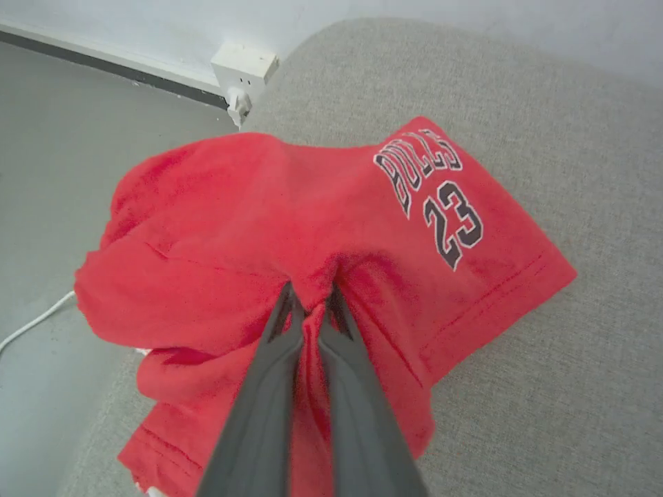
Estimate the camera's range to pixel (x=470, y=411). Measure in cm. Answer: Roughly 16.7 cm from the viewpoint.
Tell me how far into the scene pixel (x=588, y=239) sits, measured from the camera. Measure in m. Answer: Pixel (x=588, y=239) sits about 0.196 m away.
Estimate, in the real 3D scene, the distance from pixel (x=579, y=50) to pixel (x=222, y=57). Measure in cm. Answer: Best guess: 50.1 cm.
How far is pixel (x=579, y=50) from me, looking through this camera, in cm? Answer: The camera is 31.7 cm from pixel (x=579, y=50).
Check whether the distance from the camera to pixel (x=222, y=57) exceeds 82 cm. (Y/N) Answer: N
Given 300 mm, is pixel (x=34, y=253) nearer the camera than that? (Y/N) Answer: N
